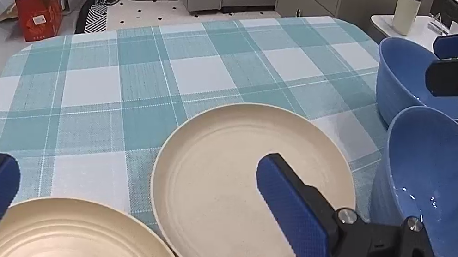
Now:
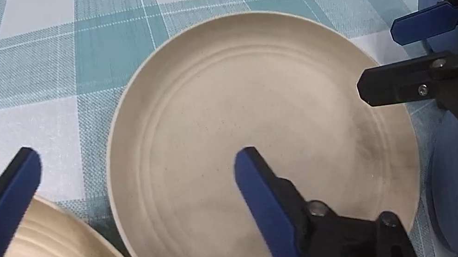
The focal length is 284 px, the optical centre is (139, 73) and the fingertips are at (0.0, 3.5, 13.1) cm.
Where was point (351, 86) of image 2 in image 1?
[312, 155]
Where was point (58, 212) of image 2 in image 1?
[124, 217]
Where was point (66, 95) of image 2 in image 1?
[118, 150]
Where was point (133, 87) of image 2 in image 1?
[165, 148]
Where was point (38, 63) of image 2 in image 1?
[95, 127]
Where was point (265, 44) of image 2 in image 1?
[250, 124]
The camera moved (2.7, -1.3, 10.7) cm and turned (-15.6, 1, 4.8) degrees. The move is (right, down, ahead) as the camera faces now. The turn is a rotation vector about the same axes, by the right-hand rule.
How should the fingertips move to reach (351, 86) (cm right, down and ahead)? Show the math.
Match in image 1: (312, 155)
Lens distortion: too large to triangulate
Depth by eye ≈ 16.0 cm
Right of the camera ≈ 15.1 cm
Down from the camera ≈ 0.9 cm
Offset = (right, down, depth) - fingertips = (15.1, 0.9, 16.0) - (0.0, 3.5, 13.1) = (15.1, -2.6, 2.9) cm
Between the fingers? no
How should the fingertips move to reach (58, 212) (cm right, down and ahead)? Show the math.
Match in image 1: (124, 217)
Lens distortion: significant, but it mostly cancels in the depth
With the camera's turn undone = (124, 217) rotated by (15.6, -1, -4.8) degrees = (129, 131)
Parallax in y = 131 - 212 = -81 px
Pixels from centre = 131 - 73 = 58 px
Depth = (focal length × move down - pixels from centre × move ahead) / parallax = (284 × (-1.3) - 58 × 10.7) / (-81) = (-369.2 - 620.6) / (-81) = -989.8 / (-81) = 12.2 cm
Right of the camera ≈ -3.9 cm
Down from the camera ≈ 6.8 cm
Offset = (right, down, depth) - fingertips = (-3.9, 6.8, 12.2) - (0.0, 3.5, 13.1) = (-3.9, 3.3, -0.9) cm
Between the fingers? no
